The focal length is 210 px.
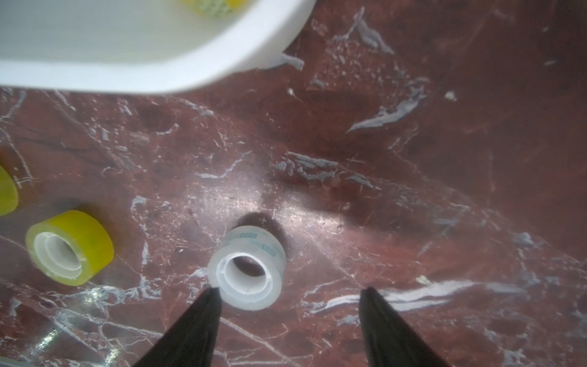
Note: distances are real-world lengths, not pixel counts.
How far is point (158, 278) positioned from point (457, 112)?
218mm

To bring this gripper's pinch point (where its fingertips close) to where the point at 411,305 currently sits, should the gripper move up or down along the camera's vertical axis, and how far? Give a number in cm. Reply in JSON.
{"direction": "down", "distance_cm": 2.7}

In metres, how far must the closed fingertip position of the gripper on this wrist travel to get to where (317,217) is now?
0.045

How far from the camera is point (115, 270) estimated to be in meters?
0.164

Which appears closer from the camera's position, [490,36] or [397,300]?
[490,36]

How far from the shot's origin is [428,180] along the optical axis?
110 mm

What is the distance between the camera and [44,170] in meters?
0.142

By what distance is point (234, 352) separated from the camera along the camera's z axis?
17.7cm

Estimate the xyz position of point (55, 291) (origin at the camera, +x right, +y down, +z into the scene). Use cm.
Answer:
(-20.7, 9.2, 18.3)

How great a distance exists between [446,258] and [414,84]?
3.78 inches

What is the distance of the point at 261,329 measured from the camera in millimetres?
163

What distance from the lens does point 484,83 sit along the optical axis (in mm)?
93

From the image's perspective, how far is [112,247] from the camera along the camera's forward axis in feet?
0.511

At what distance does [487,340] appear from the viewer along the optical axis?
138 mm

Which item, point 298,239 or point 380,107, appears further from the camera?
point 298,239

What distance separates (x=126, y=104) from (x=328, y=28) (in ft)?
0.383

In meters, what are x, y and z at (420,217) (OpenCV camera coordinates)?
(0.075, 0.019, 0.117)

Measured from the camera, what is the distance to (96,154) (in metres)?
0.132

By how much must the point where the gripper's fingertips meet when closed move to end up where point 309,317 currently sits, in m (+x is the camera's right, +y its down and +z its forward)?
(0.015, 0.043, 0.057)

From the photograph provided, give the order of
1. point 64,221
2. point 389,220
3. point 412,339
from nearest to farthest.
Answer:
point 412,339, point 389,220, point 64,221

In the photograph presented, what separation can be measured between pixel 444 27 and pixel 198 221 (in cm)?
16.2

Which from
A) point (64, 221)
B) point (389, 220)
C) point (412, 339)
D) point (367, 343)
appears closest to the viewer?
point (412, 339)

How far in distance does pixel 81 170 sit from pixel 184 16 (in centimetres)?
11.9

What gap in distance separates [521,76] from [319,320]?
0.561ft

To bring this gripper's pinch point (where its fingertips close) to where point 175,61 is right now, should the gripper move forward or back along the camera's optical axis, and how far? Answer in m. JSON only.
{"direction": "back", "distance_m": 0.052}

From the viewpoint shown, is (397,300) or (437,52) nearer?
(437,52)

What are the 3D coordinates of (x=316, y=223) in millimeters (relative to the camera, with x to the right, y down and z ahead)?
(17, 24, 127)
